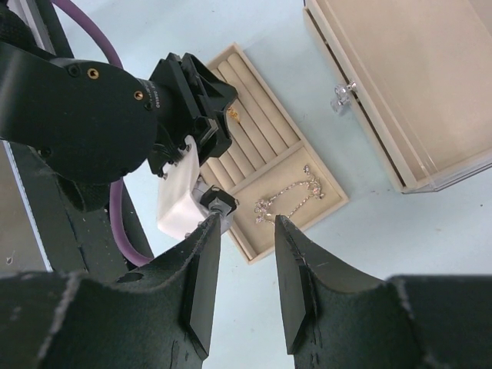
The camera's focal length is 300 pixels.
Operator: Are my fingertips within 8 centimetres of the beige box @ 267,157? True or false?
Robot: false
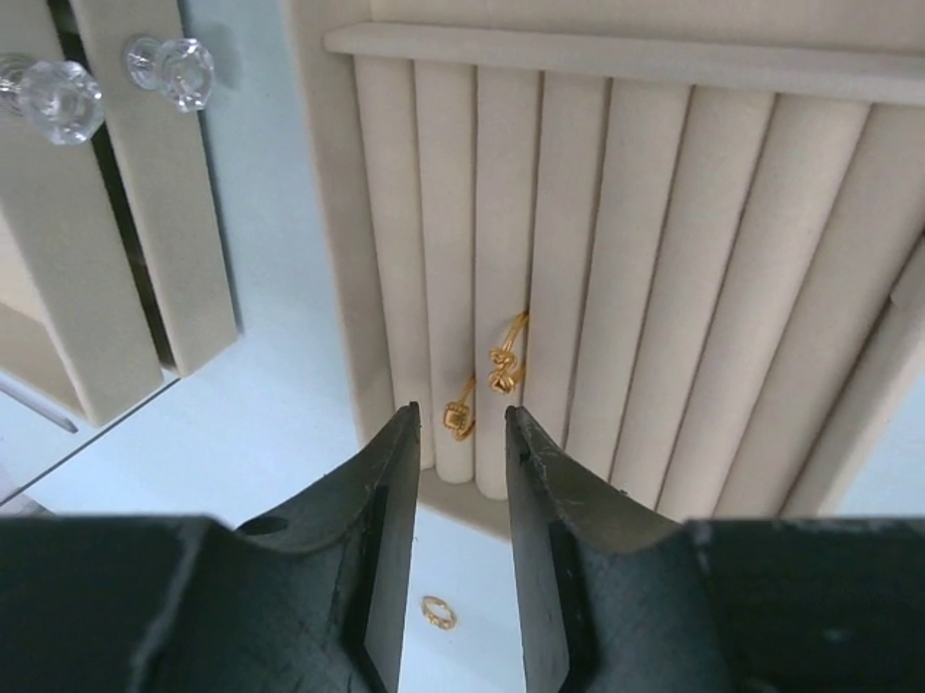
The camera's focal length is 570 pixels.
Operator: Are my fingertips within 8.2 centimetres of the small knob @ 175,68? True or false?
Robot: false
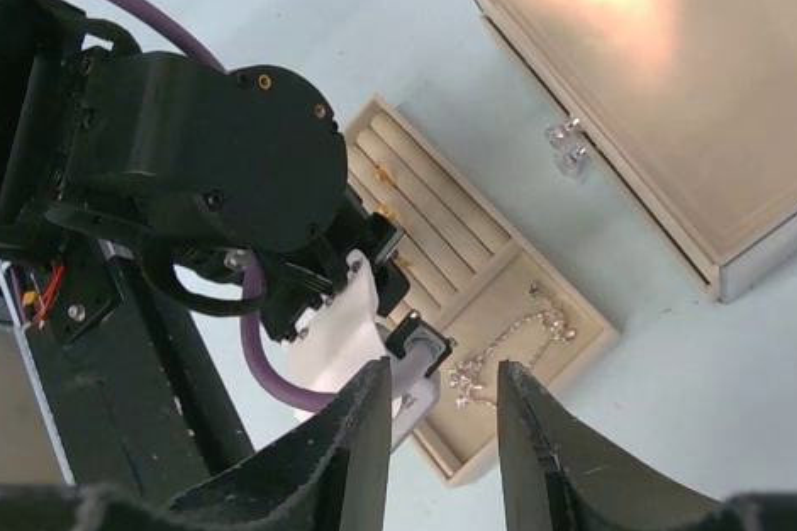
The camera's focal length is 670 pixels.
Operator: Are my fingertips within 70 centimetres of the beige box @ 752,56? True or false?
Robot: true
